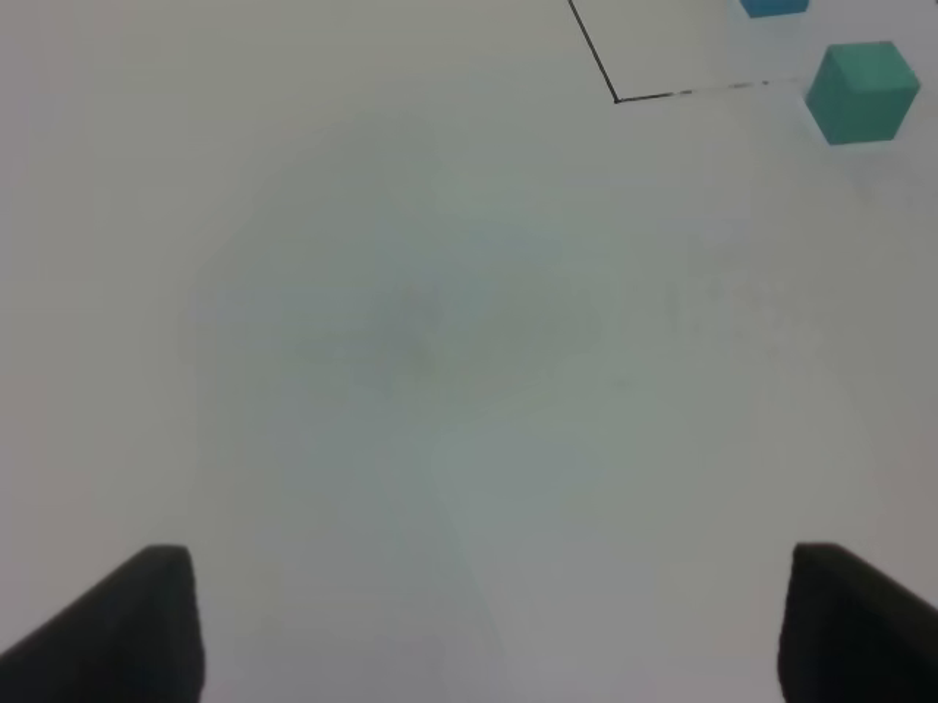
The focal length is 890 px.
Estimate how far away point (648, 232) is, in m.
0.481
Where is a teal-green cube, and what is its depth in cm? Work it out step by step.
Location: (865, 88)
Edge pixels: (860, 44), (866, 141)
Span in pixels = sqrt((866 - 860)^2 + (141 - 44)^2) = 97 px
Physical span ≈ 5.5 cm
Distance from the camera = focal length * physical span / span in pixels = 890 * 5.5 / 97 = 50.5 cm
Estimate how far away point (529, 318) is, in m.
0.441
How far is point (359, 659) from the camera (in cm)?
33.9
